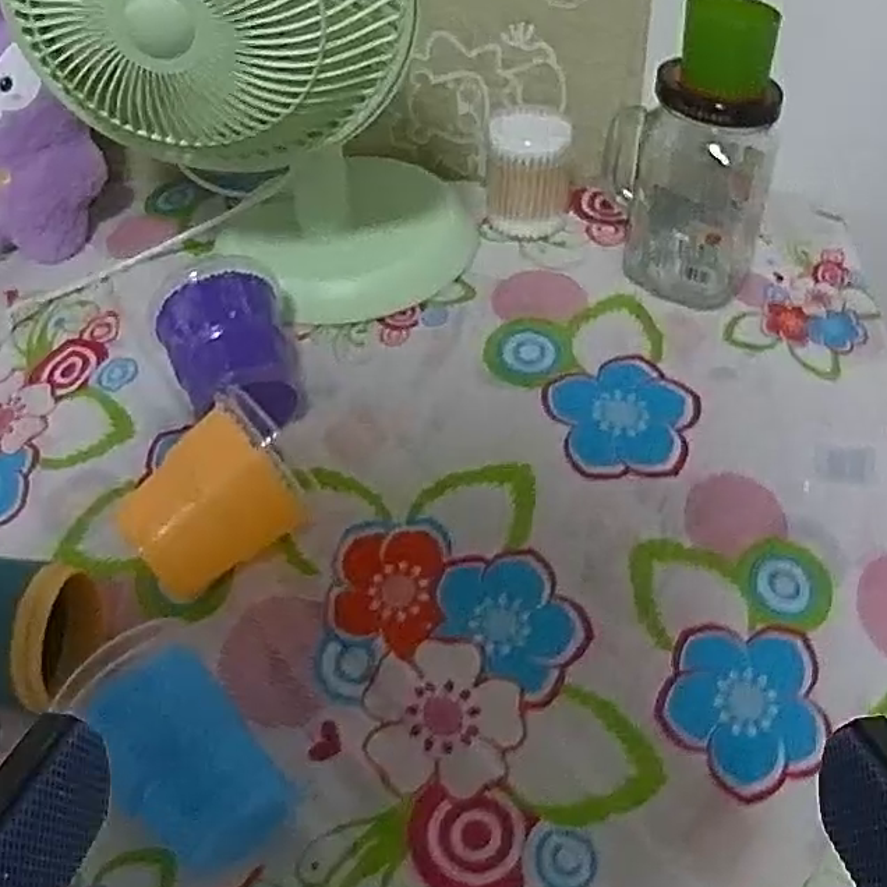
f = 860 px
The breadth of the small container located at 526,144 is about 5.6 centimetres.
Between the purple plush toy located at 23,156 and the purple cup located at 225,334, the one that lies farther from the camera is the purple plush toy.
